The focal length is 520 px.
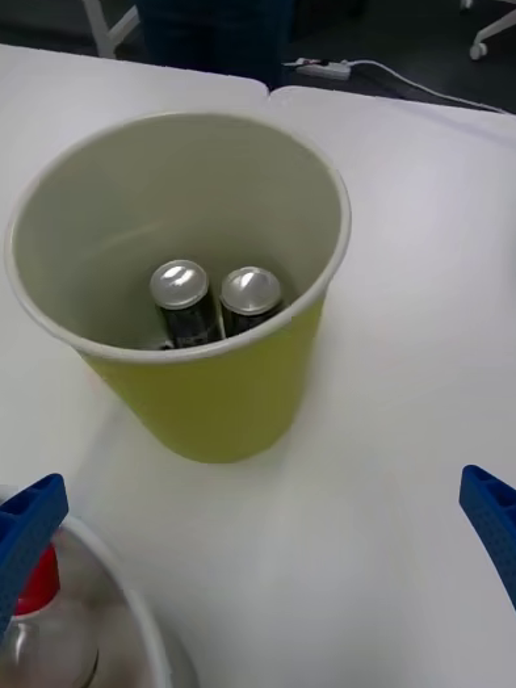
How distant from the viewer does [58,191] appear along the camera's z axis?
1.136ft

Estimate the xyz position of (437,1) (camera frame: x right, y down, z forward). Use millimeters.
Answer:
(829, -1578, 2327)

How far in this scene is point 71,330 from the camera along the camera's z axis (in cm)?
34.5

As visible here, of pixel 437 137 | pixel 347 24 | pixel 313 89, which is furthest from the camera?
pixel 347 24

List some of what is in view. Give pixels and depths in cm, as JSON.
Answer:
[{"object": "lighter silver can", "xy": [252, 289], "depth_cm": 37.2}]

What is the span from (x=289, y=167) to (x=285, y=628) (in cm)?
34.1

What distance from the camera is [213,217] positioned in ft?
1.393

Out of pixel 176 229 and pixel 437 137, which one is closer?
pixel 176 229

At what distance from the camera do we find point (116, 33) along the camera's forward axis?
2086 millimetres

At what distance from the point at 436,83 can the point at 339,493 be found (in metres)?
2.059

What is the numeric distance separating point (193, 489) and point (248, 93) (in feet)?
1.898

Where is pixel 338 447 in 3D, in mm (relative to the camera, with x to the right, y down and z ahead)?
(72, 93, 463)

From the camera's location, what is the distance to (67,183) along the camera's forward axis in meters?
0.351

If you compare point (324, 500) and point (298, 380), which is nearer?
point (298, 380)

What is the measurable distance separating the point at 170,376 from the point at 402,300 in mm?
338

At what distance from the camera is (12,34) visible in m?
2.303

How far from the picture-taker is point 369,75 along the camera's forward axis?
207.4cm

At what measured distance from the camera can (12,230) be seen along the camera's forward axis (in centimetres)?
31.0
